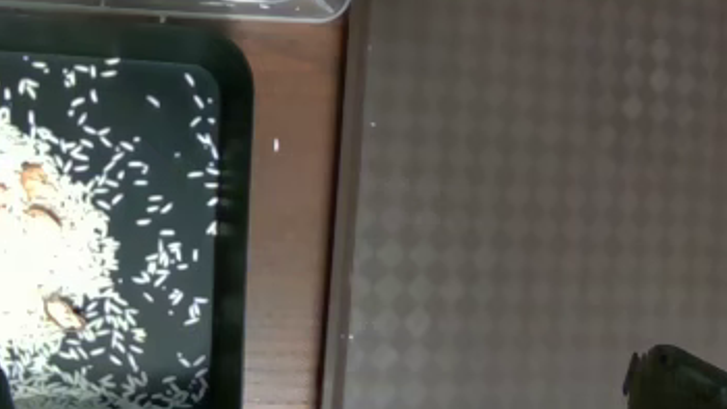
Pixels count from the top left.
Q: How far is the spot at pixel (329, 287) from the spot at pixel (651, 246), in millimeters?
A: About 193 millimeters apart.
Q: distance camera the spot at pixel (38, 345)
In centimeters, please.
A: Approximately 30.1 centimeters.
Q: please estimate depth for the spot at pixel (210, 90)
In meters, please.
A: Depth: 0.322 meters.
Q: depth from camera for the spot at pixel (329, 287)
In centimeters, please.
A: It's about 34.5 centimeters away.
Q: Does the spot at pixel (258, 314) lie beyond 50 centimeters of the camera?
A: No
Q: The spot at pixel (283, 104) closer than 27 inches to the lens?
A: Yes
